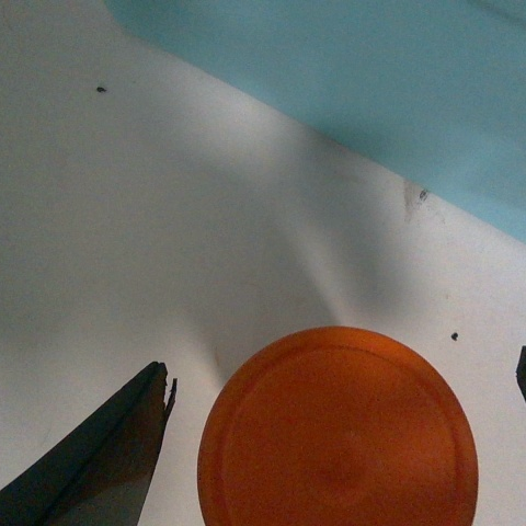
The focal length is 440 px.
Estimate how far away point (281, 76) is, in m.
0.148
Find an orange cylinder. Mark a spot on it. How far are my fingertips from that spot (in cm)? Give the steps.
Where the fingertips would meet: pixel (324, 366), depth ≈ 10.0 cm
Orange cylinder: pixel (339, 434), depth ≈ 7.4 cm
Ahead = object depth − fingertip depth = 7.4 − 10.0 = -2.6 cm
Right of the fingertips ≈ 0.0 cm
Down from the fingertips ≈ 0.6 cm
Distance = √(ahead² + right² + down²) = √((-2.6)² + 0.0² + 0.6²) = 2.7 cm
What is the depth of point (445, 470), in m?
0.072
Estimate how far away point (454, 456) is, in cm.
7.3
